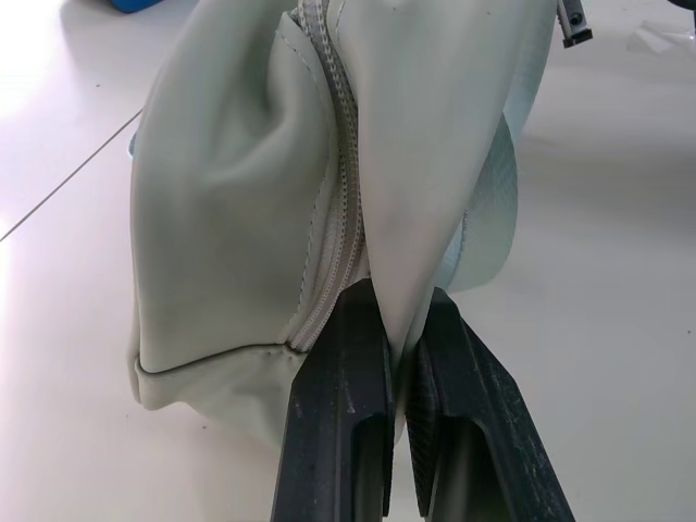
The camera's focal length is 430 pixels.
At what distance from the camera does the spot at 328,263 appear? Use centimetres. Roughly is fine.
It's 10 cm away.

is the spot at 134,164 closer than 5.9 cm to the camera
nope

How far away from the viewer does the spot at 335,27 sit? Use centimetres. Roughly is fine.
It's 8 cm away.

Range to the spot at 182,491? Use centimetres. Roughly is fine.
Roughly 17 cm from the viewpoint.

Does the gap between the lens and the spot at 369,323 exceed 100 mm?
nope

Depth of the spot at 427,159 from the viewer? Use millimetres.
Close to 69 mm.

